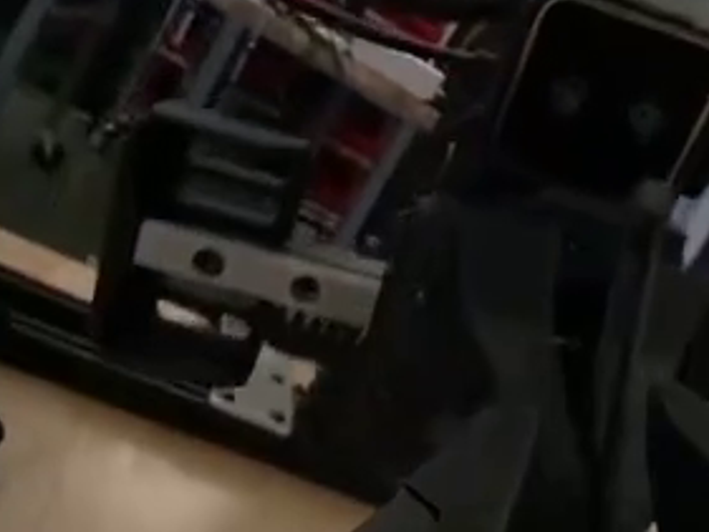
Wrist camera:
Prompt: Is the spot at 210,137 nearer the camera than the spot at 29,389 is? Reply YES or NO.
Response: YES

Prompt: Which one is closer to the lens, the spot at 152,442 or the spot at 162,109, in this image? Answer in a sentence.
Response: The spot at 162,109 is closest.

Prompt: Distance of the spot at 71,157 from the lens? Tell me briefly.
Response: Close to 342.8 cm.

